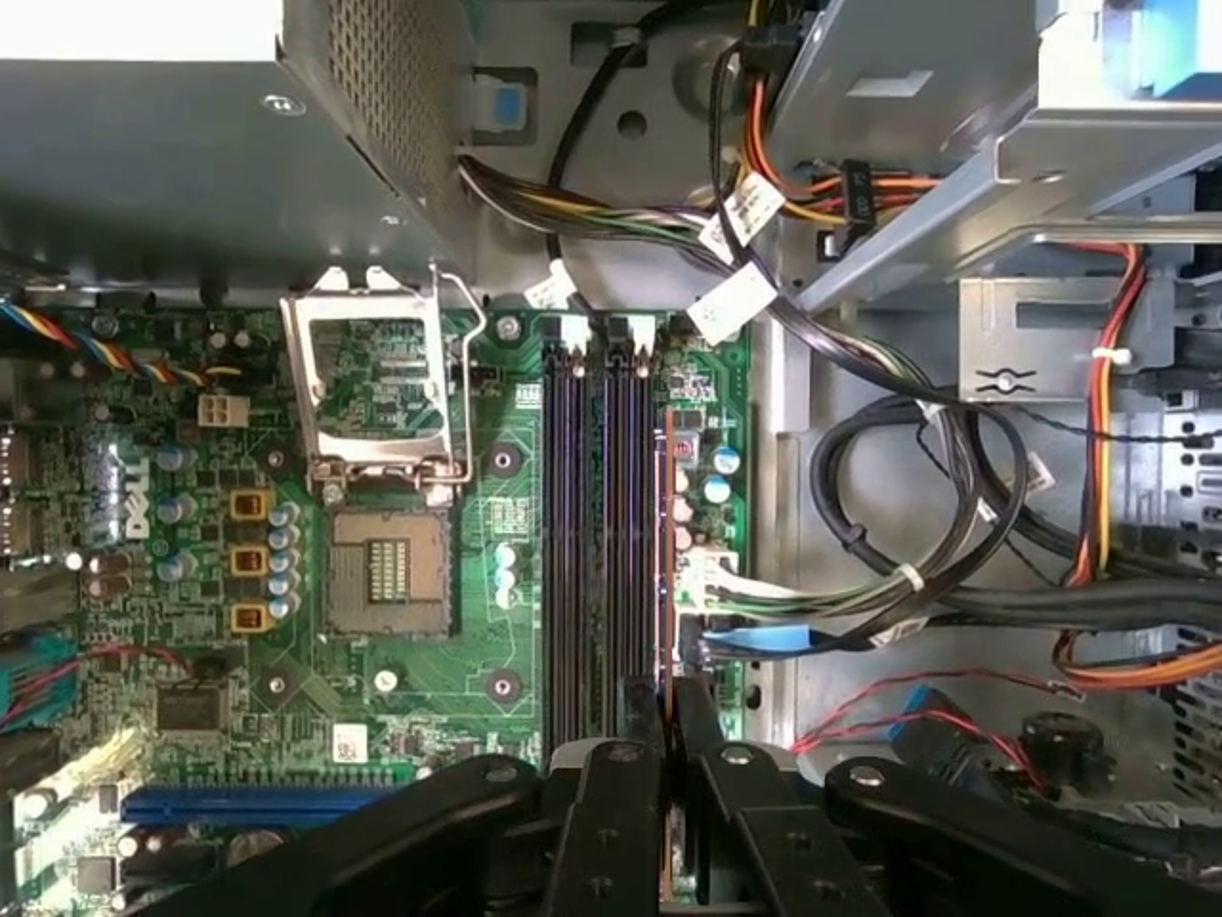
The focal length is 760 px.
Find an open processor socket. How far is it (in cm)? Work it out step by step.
Position in the image: (386, 566)
Edges: (389, 512), (389, 633)
Size in pixels = 633 - 512 = 121 px
Physical size: about 4.0 cm
Distance from the camera = focal length * physical size / size in pixels = 760 * 4.0 / 121 = 25.1 cm
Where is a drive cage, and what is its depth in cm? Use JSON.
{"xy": [1070, 172], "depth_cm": 12.6}
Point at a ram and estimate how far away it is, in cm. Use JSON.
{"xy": [667, 554], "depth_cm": 23.9}
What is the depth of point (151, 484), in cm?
24.7
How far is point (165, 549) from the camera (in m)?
0.248
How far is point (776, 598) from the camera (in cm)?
21.1
